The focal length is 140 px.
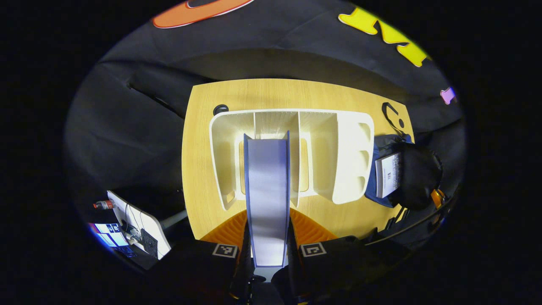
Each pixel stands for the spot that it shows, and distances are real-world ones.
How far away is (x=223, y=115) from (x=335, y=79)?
1.465 ft

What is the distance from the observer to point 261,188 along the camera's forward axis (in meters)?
0.117

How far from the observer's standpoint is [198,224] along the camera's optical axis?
1.212 ft

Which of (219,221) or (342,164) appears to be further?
(219,221)

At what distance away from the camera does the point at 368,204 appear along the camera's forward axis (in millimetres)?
406

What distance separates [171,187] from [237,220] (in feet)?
3.586

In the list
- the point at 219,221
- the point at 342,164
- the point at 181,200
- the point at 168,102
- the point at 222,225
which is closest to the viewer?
the point at 222,225

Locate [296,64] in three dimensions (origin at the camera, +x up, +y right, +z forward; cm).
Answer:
(31.6, 8.2, 33.1)

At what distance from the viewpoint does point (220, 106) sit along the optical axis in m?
0.406

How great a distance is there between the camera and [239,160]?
398mm

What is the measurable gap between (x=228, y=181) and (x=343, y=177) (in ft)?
0.880

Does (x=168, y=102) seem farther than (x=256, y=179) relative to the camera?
Yes

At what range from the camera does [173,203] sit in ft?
2.914

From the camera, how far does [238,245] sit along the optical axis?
0.241 feet

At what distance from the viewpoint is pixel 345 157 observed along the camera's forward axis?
0.248 metres

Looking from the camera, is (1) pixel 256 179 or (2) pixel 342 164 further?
(2) pixel 342 164

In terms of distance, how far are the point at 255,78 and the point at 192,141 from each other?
33.4 cm

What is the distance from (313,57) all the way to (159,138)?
0.849m

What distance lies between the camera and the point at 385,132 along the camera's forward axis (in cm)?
42.6

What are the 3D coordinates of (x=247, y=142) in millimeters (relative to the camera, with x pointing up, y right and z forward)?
(11, -20, 117)

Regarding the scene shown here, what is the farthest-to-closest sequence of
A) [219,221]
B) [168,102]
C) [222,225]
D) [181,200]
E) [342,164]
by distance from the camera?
[181,200] > [168,102] > [219,221] > [342,164] > [222,225]

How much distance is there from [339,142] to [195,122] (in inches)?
17.04

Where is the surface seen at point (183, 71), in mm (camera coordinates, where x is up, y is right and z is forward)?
(315, -296, 307)
